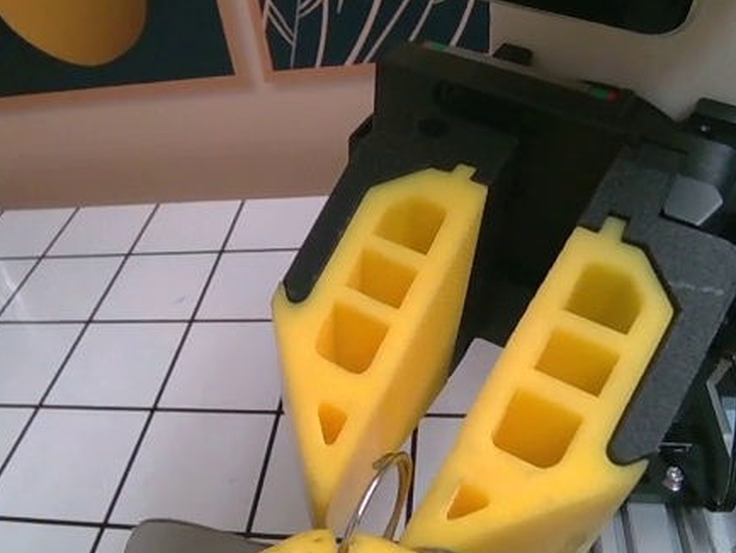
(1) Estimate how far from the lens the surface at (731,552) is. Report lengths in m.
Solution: Approx. 0.370 m
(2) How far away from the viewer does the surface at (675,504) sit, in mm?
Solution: Approx. 398 mm
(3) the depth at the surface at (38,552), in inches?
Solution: Approx. 16.2 in
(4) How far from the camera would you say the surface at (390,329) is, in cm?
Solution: Approx. 11.1 cm
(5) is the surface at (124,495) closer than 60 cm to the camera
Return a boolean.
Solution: True
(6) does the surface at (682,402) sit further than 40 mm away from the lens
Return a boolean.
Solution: True
